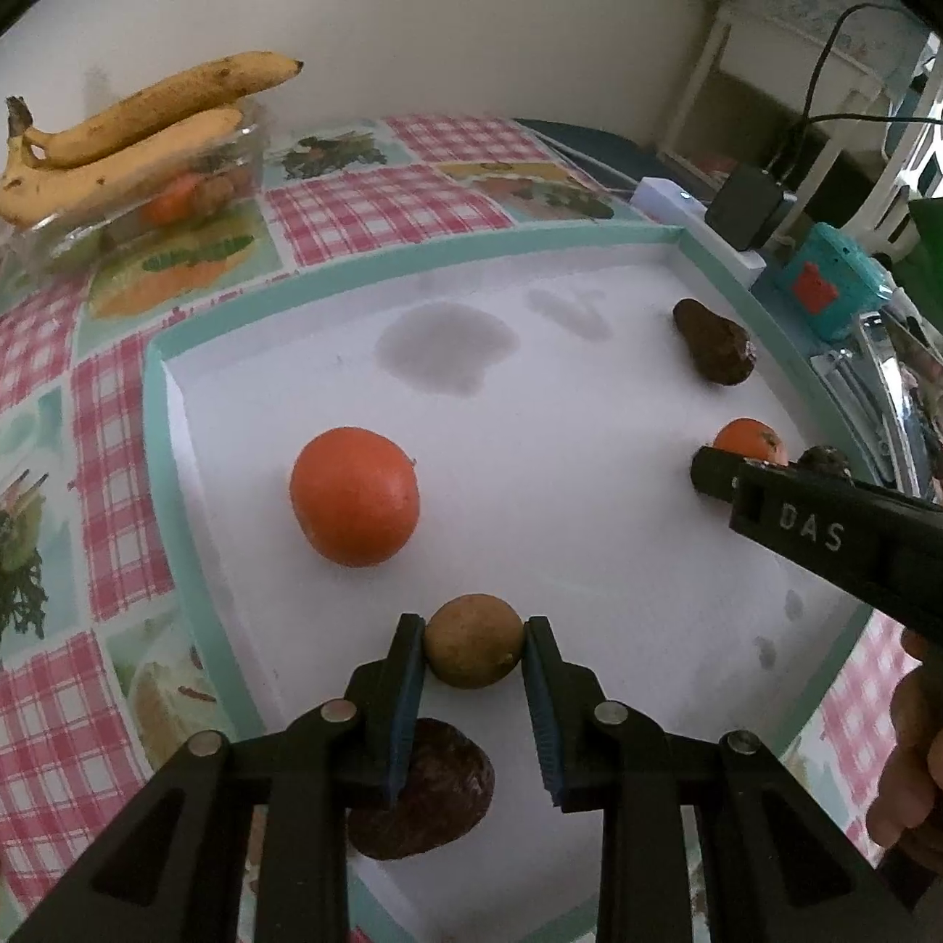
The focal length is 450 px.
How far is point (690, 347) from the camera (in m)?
0.20
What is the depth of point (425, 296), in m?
0.18
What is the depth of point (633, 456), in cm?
17.1
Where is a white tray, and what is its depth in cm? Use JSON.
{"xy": [558, 502], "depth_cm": 15.7}
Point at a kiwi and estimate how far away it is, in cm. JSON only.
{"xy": [474, 640], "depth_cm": 10.8}
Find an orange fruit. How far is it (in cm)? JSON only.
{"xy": [352, 482], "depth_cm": 10.9}
